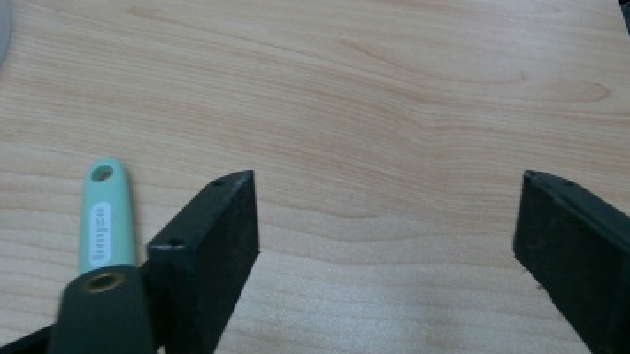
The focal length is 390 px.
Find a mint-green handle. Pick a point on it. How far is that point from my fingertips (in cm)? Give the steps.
Where the fingertips would meet: at (385, 192), depth ≈ 11.2 cm
Mint-green handle: at (107, 227), depth ≈ 13.4 cm
Forward = object depth − fingertip depth = 13.4 − 11.2 = 2.2 cm
Right of the fingertips ≈ -9.6 cm
Down from the fingertips ≈ 1.4 cm
Distance = √(forward² + right² + down²) = √(2.2² + (-9.6)² + 1.4²) = 9.9 cm
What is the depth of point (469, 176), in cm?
16.4
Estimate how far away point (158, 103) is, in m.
0.17
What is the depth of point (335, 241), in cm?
14.5
